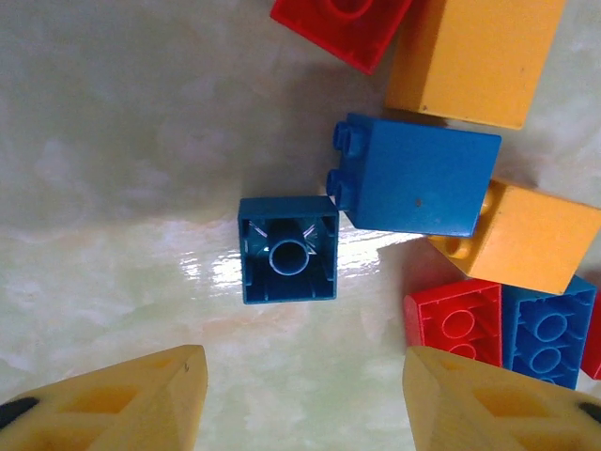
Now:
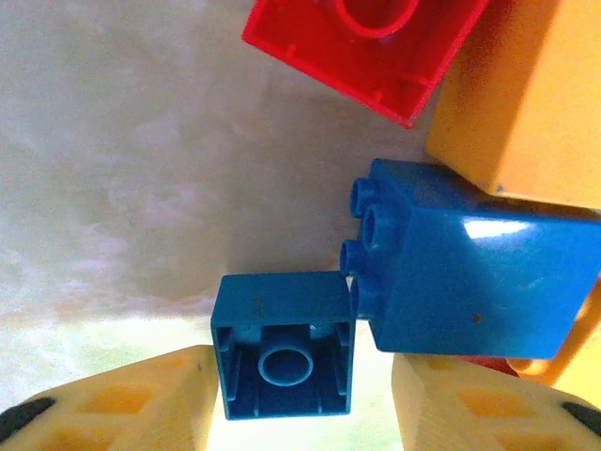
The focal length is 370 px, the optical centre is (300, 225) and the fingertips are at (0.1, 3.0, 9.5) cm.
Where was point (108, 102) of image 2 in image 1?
[164, 67]
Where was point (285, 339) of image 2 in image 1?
[288, 235]
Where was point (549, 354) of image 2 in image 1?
[467, 230]
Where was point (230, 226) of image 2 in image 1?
[246, 163]
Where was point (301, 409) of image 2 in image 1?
[300, 295]
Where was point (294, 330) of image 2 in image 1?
[295, 231]
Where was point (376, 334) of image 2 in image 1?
[353, 220]
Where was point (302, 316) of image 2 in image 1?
[301, 212]
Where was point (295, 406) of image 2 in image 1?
[295, 293]
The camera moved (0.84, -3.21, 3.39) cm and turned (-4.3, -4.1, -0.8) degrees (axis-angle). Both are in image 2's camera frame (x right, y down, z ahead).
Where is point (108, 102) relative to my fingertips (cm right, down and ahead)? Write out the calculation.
Same point in image 1: (164, 67)
Lens distortion: small
Corrected for the turn = (164, 67) rotated by (4.3, 4.1, 0.8) degrees = (192, 35)
Shift in x = 192 - 108 = 84 px
Pixels from centre = 192 - 300 = -108 px
Depth = (focal length × move right - pixels from centre × move ahead) / shift = (370 × 0.84 - (-108) × 3.39) / 84 = (310.8 - (-366.12)) / 84 = 676.92 / 84 = 8.1 cm
Right of the camera = (x - centre x) × depth / focal length = (108 - 300) × 8.1 / 370 = -4.2 cm
Down from the camera = (y - centre y) × depth / focal length = (102 - 225) × 8.1 / 370 = -2.7 cm
Offset = (right, down, depth) - fingertips = (-4.2, -2.7, 8.1) - (0.1, 3.0, 9.5) = (-4.3, -5.7, -1.4) cm
If I closed now, would that point be between the fingertips? no
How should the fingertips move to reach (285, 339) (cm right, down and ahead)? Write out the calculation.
Same point in image 1: (288, 235)
Lens distortion: small
Corrected for the turn = (288, 235) rotated by (4.3, 4.1, 0.8) degrees = (315, 207)
Shift in y = 207 - 339 = -132 px
Pixels from centre = 207 - 225 = -18 px
Depth = (focal length × move down - pixels from centre × move ahead) / shift = (370 × (-3.21) - (-18) × 3.39) / (-132) = (-1187.7 - (-61.02)) / (-132) = -1126.68 / (-132) = 8.5 cm
Right of the camera = (x - centre x) × depth / focal length = (285 - 300) × 8.5 / 370 = -0.3 cm
Down from the camera = (y - centre y) × depth / focal length = (339 - 225) × 8.5 / 370 = 2.6 cm
Offset = (right, down, depth) - fingertips = (-0.3, 2.6, 8.5) - (0.1, 3.0, 9.5) = (-0.4, -0.4, -1.0) cm
If I closed now, would that point be between the fingertips? yes
